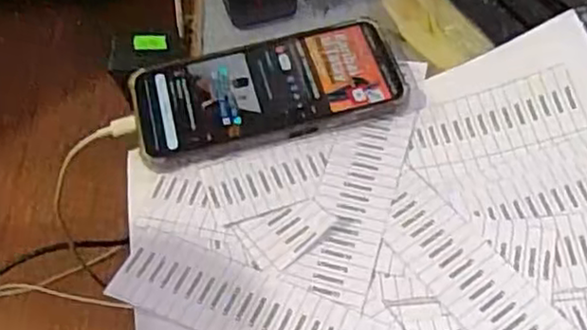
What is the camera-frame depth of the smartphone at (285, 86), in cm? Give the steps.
Edges: (135, 125), (396, 58)
True span across the line of sight ≈ 17.6 cm
Span in pixels = √((396 - 135)² + (125 - 58)²) = 269 px
Focal length ≈ 680 px
Distance from the camera = focal length × true span / span in pixels = 680 × 17.6 / 269 = 44.5 cm
